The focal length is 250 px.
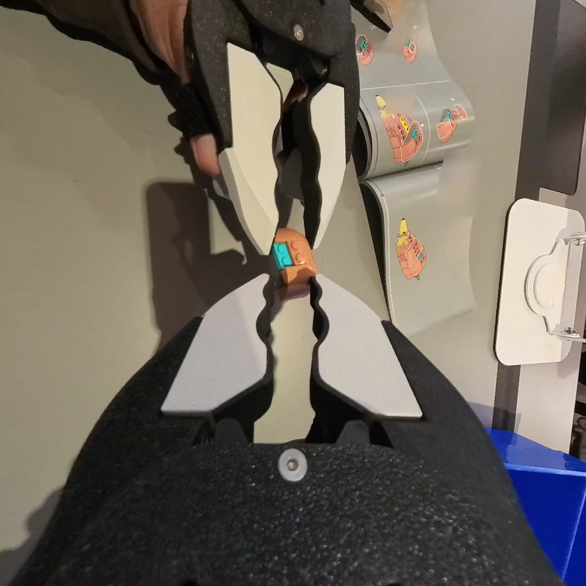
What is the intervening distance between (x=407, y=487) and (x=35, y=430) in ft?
0.876

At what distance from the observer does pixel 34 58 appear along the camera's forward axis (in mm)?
173

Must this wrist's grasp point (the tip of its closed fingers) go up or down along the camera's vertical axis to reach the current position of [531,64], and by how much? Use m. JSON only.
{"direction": "up", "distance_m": 0.289}

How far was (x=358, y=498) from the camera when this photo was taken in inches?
1.80

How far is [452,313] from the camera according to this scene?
0.305 m

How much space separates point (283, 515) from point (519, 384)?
18.25 inches

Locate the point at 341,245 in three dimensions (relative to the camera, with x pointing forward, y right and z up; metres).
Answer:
(0.256, 0.051, 0.049)

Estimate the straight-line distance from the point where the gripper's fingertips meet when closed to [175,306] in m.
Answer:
0.123

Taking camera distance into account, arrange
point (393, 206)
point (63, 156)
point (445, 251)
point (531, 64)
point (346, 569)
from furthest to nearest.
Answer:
1. point (531, 64)
2. point (445, 251)
3. point (393, 206)
4. point (63, 156)
5. point (346, 569)

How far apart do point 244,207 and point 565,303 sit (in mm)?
500

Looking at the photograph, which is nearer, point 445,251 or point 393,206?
point 393,206

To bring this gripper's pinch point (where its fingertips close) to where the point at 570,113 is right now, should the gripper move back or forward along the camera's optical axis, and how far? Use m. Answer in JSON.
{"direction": "forward", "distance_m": 0.205}

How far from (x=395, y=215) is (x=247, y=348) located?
0.221 metres

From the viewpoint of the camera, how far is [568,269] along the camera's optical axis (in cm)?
36.3

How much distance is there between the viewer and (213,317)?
0.095 meters

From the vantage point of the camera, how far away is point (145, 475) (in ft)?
0.157

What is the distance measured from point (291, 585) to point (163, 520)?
2.3cm

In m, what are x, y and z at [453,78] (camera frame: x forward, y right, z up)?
(0.285, 0.186, 0.248)

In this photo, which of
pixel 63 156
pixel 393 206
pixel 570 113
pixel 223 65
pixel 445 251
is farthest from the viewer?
pixel 570 113

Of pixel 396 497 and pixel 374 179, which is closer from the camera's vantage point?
pixel 396 497

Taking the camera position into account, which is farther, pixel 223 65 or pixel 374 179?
pixel 374 179

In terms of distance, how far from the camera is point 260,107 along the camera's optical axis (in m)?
0.116

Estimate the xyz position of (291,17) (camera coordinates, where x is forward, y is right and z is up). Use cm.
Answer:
(11.4, 0.0, 12.7)

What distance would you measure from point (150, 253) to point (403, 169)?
0.260 metres

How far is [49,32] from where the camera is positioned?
0.573 ft

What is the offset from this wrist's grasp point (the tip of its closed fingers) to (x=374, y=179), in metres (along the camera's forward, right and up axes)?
(0.107, 0.084, 0.107)

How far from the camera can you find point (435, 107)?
240 millimetres
